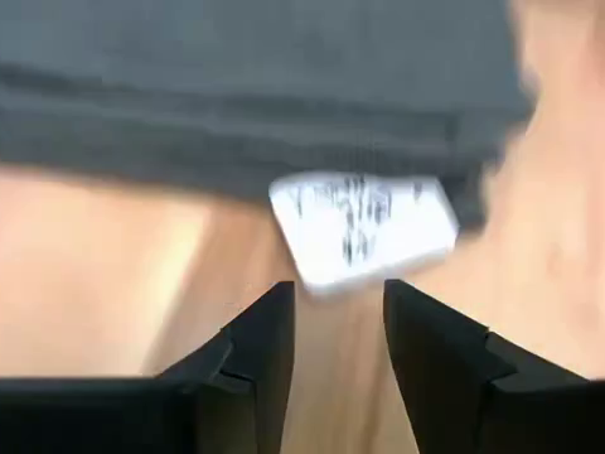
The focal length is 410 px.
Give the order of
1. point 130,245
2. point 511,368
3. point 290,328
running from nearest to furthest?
point 511,368
point 290,328
point 130,245

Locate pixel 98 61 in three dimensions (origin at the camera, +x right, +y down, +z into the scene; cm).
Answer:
(-7.5, -6.1, 15.1)

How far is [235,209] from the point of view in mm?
129

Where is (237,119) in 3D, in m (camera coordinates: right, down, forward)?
(-0.023, -0.038, 0.145)

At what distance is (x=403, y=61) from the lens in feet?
0.530

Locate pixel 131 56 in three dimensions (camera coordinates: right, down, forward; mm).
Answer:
(-64, -64, 154)

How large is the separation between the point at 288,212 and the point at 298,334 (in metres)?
0.037

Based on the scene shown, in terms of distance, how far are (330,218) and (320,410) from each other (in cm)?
5.4

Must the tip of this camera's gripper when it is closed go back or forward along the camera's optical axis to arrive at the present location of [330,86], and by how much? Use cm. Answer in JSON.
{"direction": "forward", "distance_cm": 4.4}

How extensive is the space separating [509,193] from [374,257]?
58mm

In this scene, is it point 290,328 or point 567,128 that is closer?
point 290,328

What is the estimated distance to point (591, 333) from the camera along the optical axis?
0.122m

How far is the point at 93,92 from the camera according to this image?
14.6 centimetres

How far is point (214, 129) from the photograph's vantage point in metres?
0.140

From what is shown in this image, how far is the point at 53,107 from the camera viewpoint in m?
0.139

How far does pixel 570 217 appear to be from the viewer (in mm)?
139

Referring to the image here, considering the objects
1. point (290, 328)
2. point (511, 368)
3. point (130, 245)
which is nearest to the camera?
point (511, 368)

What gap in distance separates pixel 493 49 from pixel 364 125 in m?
0.070

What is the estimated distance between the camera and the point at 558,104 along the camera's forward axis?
0.161 meters

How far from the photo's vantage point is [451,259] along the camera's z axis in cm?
12.8

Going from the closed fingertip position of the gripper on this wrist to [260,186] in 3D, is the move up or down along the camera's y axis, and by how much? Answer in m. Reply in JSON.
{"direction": "up", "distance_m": 0.033}

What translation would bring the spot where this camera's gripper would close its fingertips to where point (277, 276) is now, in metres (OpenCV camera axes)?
(-0.019, -0.005, 0.012)

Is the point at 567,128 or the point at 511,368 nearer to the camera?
the point at 511,368

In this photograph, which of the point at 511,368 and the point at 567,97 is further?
the point at 567,97

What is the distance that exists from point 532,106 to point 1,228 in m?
0.187

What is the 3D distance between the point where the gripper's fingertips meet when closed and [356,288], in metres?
0.014

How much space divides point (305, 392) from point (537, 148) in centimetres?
12.2
